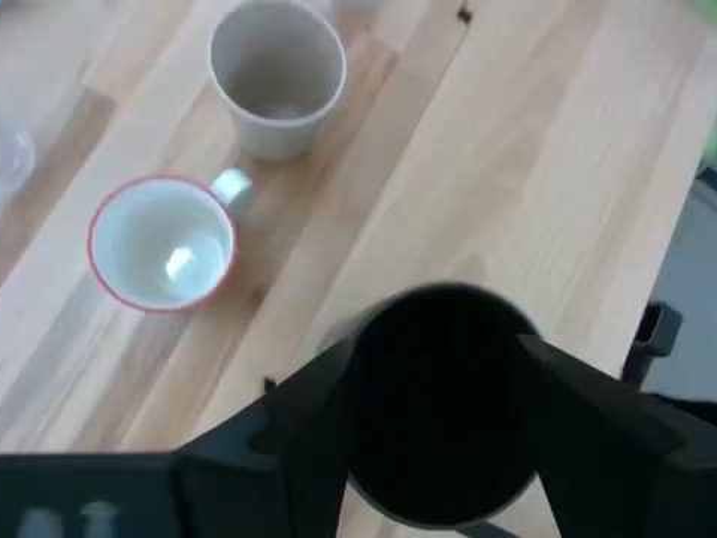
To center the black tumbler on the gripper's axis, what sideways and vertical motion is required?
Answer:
right 0.7cm and down 5.8cm
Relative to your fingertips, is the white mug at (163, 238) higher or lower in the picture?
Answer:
higher
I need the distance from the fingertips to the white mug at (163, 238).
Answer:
about 24.6cm
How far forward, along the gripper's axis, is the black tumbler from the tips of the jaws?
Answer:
about 2.9cm
